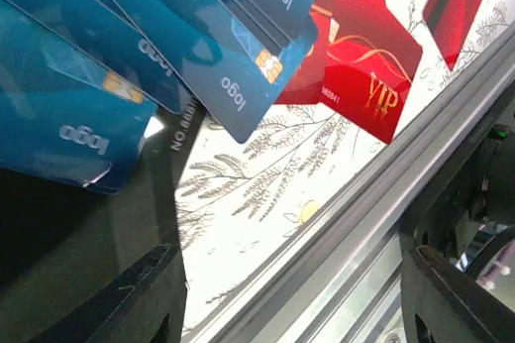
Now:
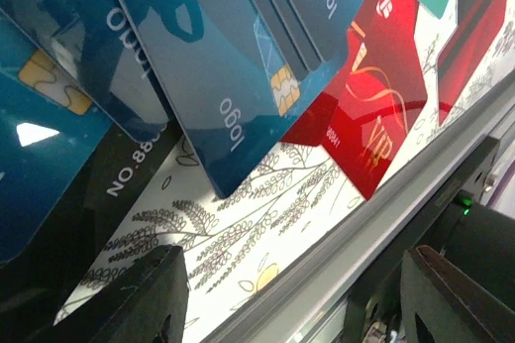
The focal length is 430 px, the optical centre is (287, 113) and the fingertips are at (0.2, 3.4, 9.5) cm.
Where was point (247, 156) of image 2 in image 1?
[253, 115]
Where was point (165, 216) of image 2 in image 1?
[211, 165]
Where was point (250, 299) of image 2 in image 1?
[298, 229]
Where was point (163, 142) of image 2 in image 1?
[197, 113]
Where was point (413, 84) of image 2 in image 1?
[400, 41]
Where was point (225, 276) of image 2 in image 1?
[270, 209]
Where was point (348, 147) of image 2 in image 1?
[349, 101]
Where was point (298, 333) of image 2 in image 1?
[353, 261]
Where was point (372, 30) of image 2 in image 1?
[338, 8]
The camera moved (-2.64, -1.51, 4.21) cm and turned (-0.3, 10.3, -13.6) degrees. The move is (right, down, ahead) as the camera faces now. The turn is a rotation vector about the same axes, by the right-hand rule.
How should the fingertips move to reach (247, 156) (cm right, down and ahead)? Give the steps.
Match in image 1: (253, 115)
Lens distortion: small
With the camera's turn undone = (253, 115) rotated by (0.3, -10.3, 13.6) degrees = (175, 95)
Parallax in x = 175 − 247 = -72 px
Pixels from centre = 175 − 287 = -112 px
Depth = (focal length × move right − pixels from centre × move ahead) ÷ parallax = (430 × (-2.64) − (-112) × 4.21) ÷ (-72) = (-1135.2 − (-471.52)) ÷ (-72) = -663.68 ÷ (-72) = 9.2 cm
Right of the camera = (x − centre x) × depth ÷ focal length = (247 − 287) × 9.2 ÷ 430 = -0.9 cm
Down from the camera = (y − centre y) × depth ÷ focal length = (156 − 113) × 9.2 ÷ 430 = 0.9 cm
Offset = (right, down, depth) − fingertips = (-0.9, 0.9, 9.2) − (0.2, 3.4, 9.5) = (-1.1, -2.5, -0.3) cm
Would the fingertips close on that exact spot? no
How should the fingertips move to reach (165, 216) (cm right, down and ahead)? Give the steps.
Match in image 1: (211, 165)
Lens distortion: small
With the camera's turn undone = (211, 165) rotated by (0.3, -10.3, 13.6) degrees = (118, 136)
Parallax in y = 136 − 216 = -80 px
Pixels from centre = 136 − 113 = 23 px
Depth = (focal length × move down − pixels from centre × move ahead) ÷ parallax = (430 × (-1.51) − 23 × 4.21) ÷ (-80) = (-649.3 − 96.83) ÷ (-80) = -746.13 ÷ (-80) = 9.3 cm
Right of the camera = (x − centre x) × depth ÷ focal length = (165 − 287) × 9.3 ÷ 430 = -2.6 cm
Down from the camera = (y − centre y) × depth ÷ focal length = (216 − 113) × 9.3 ÷ 430 = 2.2 cm
Offset = (right, down, depth) − fingertips = (-2.6, 2.2, 9.3) − (0.2, 3.4, 9.5) = (-2.8, -1.2, -0.2) cm
Would the fingertips close on that exact spot? maybe
